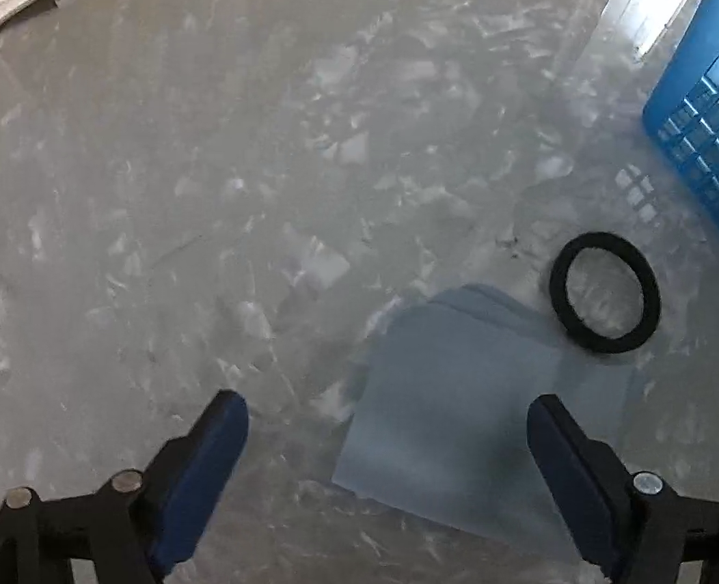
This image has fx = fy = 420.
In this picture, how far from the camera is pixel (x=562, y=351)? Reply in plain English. The depth is 12 centimeters.
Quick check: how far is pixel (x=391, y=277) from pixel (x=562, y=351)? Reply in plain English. Around 6 centimeters, point to point.
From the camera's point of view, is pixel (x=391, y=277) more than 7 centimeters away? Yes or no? yes
